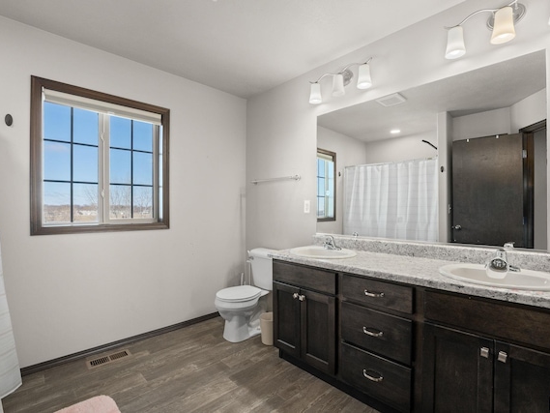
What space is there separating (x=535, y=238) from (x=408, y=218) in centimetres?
73

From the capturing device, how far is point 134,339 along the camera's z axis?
259 cm

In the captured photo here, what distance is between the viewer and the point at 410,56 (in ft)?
6.57

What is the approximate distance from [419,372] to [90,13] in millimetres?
3022

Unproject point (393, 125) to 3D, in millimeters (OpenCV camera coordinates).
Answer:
(943, -642, 2166)

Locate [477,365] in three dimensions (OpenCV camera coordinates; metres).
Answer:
(0.92, 0.72, 1.24)

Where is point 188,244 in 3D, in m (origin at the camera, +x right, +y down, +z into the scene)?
(-0.90, 0.40, 2.96)

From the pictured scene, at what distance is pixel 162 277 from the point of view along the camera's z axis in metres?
2.78

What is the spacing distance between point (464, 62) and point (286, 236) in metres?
2.05

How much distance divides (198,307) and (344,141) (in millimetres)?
2274

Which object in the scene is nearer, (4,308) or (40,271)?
(4,308)

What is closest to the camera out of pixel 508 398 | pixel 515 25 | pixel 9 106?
pixel 508 398

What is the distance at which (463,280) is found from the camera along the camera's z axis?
131 cm

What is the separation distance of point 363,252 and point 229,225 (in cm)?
167

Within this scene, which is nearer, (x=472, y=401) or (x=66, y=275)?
(x=472, y=401)

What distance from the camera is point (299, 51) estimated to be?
237 centimetres

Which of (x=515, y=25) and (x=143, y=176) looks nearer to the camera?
(x=515, y=25)

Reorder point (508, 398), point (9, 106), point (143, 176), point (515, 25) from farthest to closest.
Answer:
1. point (143, 176)
2. point (9, 106)
3. point (515, 25)
4. point (508, 398)

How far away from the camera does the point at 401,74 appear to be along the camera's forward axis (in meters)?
2.05

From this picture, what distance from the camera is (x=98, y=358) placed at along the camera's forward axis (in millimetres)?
2319

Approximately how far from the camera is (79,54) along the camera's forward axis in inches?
91.5

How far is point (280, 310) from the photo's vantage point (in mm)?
2220

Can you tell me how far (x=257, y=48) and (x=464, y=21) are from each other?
58.6 inches
